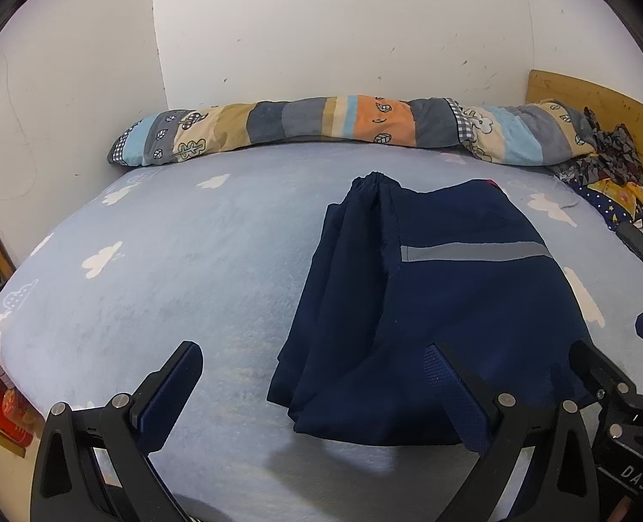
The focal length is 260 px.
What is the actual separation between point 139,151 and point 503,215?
3.381 feet

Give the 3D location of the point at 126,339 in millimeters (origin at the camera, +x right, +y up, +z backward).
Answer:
(-199, -80, -205)

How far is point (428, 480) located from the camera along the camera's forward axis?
0.11 m

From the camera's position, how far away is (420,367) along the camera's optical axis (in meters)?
0.15

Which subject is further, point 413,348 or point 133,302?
point 133,302

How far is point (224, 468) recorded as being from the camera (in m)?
0.12

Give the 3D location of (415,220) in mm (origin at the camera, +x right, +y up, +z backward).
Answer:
(102, 44, -270)

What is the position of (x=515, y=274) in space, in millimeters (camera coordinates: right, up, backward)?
(180, -11, -195)

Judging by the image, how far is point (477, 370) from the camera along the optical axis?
0.14m

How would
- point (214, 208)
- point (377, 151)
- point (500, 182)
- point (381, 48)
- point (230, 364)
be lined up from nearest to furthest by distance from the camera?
point (230, 364) < point (214, 208) < point (500, 182) < point (377, 151) < point (381, 48)

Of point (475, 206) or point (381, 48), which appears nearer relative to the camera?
point (475, 206)

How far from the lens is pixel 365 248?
9.46 inches

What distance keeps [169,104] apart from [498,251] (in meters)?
1.54

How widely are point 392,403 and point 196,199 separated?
0.48m

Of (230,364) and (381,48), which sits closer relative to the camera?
(230,364)

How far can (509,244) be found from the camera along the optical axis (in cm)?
22.9

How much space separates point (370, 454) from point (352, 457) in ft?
0.04

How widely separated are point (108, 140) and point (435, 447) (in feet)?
4.12

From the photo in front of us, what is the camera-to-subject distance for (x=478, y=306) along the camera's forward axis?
179mm

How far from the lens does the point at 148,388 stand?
0.220 ft

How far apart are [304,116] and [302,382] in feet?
2.26

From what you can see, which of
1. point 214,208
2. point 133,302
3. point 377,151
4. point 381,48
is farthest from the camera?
point 381,48

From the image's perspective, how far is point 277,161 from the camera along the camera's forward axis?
0.60 meters
